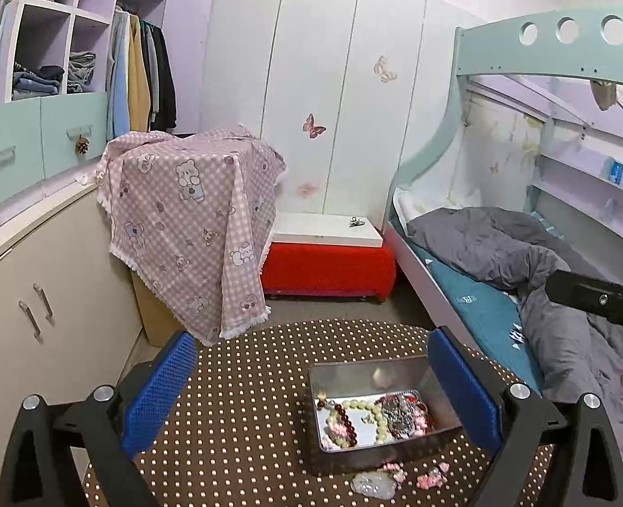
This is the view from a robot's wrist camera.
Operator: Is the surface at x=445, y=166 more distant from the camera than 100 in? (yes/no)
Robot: no
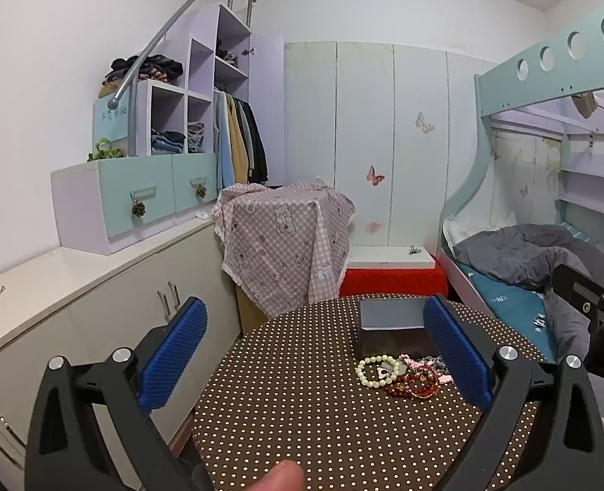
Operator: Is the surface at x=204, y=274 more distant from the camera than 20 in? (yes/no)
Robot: yes
